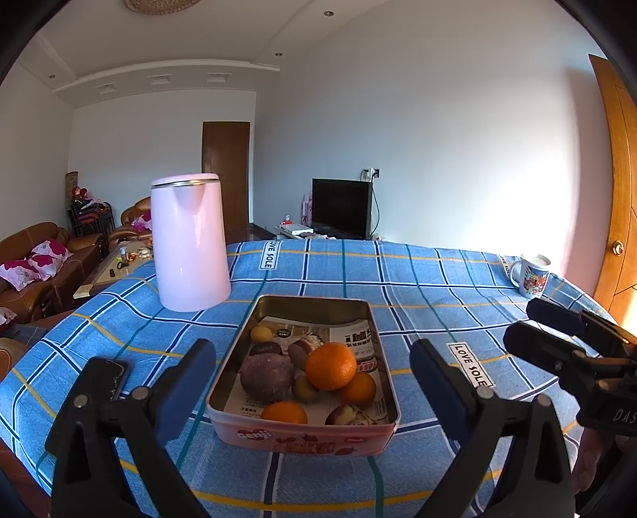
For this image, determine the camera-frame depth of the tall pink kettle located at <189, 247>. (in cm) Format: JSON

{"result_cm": 33.5}

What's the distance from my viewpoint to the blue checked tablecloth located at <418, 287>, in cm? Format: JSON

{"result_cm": 46.4}

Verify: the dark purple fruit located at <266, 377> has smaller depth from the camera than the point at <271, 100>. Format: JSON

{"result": true}

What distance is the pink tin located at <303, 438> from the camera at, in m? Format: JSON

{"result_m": 0.149}

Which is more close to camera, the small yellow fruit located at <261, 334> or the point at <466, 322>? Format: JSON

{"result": "small yellow fruit located at <261, 334>"}

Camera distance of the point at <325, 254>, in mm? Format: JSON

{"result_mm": 519}

